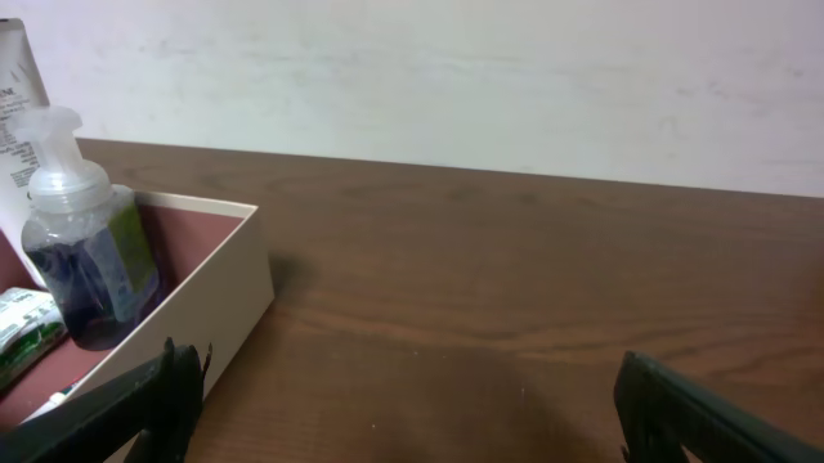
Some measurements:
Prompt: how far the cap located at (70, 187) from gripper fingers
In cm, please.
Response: 27.6 cm

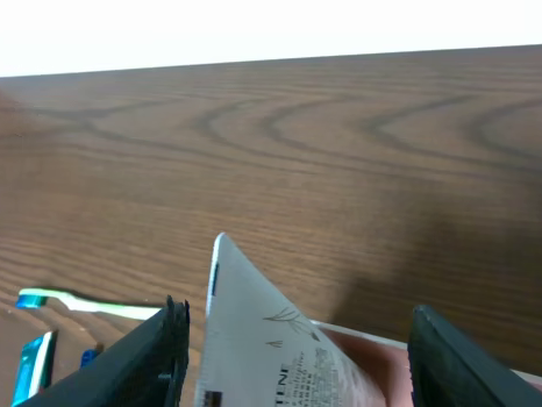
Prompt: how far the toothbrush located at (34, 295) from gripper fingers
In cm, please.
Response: 38.3 cm

